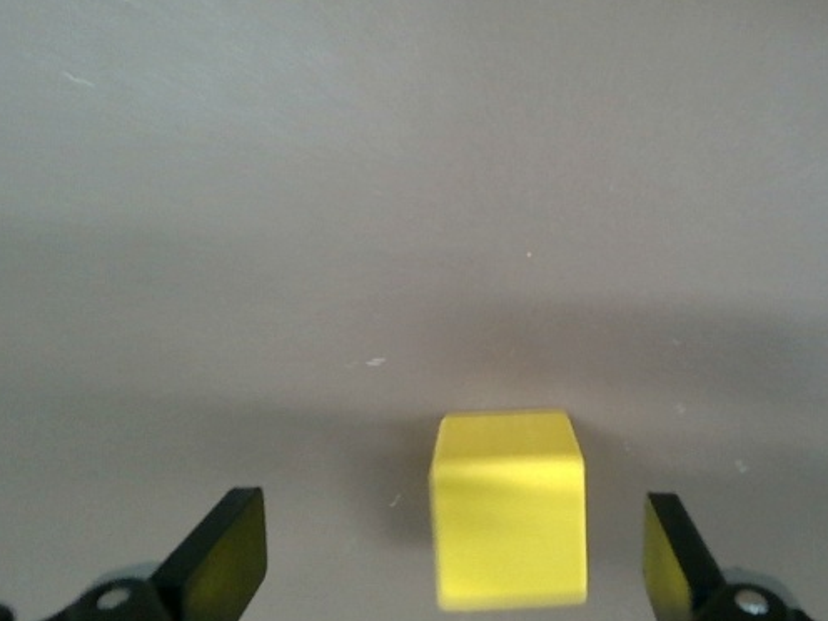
Q: What forward distance along the approach axis separates the fingertips from the block? Answer in a sentence.
A: Looking down the gripper's axis, the fingertips are behind the block by 45 millimetres.
Q: For alignment with the block, would you move the gripper left or right? Answer in a sentence.
A: Relative to the end effector, the block falls on the right.
